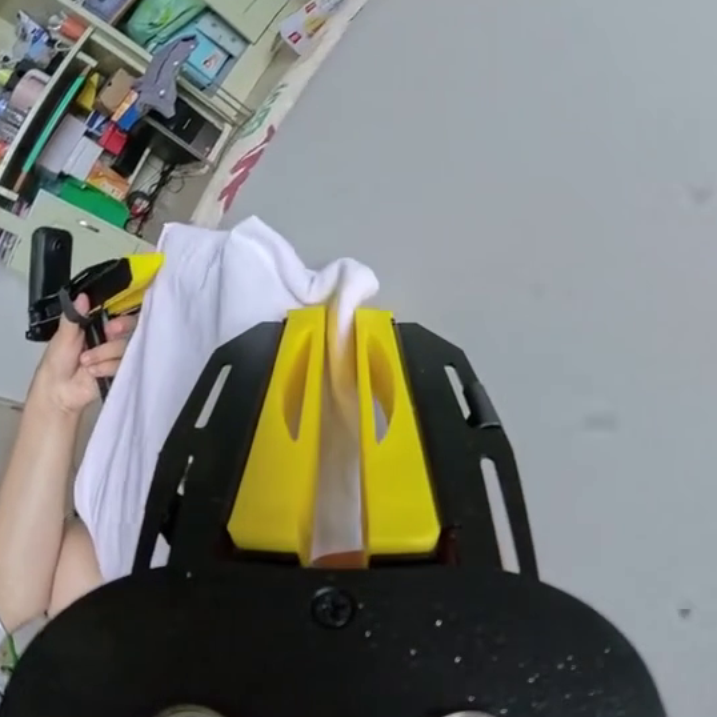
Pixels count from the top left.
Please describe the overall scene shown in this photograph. A black gripper with yellow jaws is holding a piece of white fabric above a plain grey surface. On the left, a person's hand holds a second device with a yellow tip, which is also at the edge of the fabric. Cluttered shelves filled with assorted colourful items are visible in the upper left.
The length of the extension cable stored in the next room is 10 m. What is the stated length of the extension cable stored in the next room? The stated length of the extension cable is 10 m.
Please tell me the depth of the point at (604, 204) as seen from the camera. 12.2cm.
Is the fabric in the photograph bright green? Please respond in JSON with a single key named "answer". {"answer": "no"}
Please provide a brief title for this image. Handling Fabric with Grippers
